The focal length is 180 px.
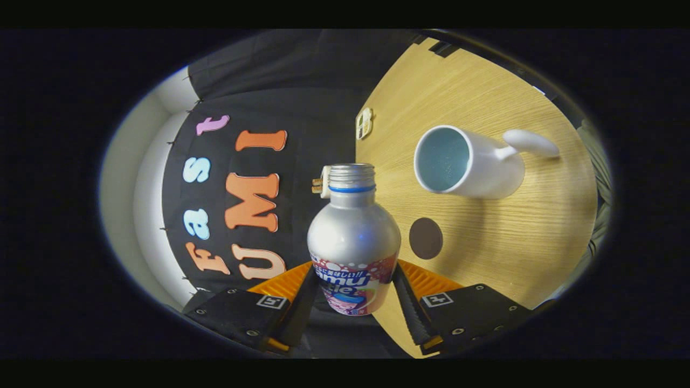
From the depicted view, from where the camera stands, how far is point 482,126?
0.129m

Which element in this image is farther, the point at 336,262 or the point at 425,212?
the point at 425,212

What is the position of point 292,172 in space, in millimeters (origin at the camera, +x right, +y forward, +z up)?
(-231, 699, 138)

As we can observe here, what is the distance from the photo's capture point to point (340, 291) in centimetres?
11.0

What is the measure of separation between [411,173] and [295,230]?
0.606m

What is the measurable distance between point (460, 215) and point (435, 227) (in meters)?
0.048

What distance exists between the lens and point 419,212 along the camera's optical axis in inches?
9.84

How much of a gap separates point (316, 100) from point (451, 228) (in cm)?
77.5

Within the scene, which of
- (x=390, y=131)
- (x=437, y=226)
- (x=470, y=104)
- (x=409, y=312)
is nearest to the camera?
(x=409, y=312)

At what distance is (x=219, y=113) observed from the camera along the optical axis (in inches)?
22.87

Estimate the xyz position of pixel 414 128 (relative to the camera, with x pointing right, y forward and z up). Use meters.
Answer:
(0.110, 0.253, 0.137)

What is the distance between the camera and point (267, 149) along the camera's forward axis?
0.663 m

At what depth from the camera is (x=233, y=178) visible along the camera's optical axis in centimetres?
64.7

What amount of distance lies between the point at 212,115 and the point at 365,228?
966mm

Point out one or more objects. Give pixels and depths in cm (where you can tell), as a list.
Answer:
- pale wall (135, 178)
- white cup (464, 162)
- small dark round coaster (425, 238): 23.2 cm
- wooden table (484, 226): 13.6 cm
- bottle (352, 242): 9.5 cm

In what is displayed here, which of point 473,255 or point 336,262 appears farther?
point 473,255

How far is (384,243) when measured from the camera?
0.100m

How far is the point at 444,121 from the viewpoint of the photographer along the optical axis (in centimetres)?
18.6
